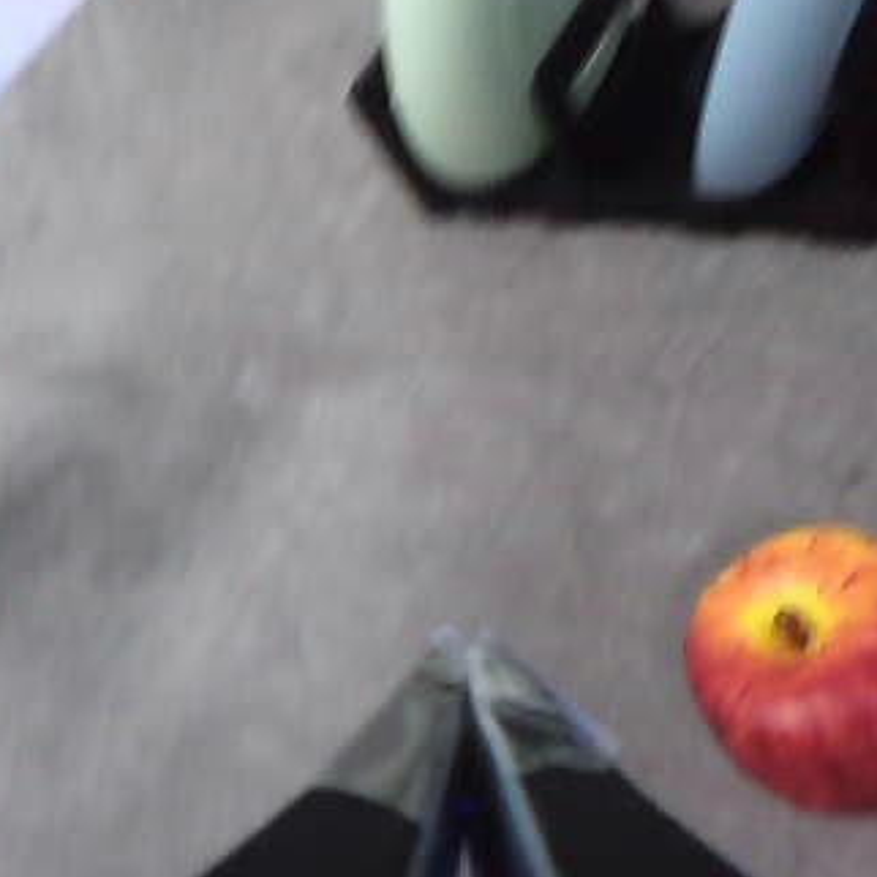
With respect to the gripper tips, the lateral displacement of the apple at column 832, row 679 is 0.089 m to the right.
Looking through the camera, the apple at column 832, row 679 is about 0.301 m away.
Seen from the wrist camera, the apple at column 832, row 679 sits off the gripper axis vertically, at 0.092 m down.
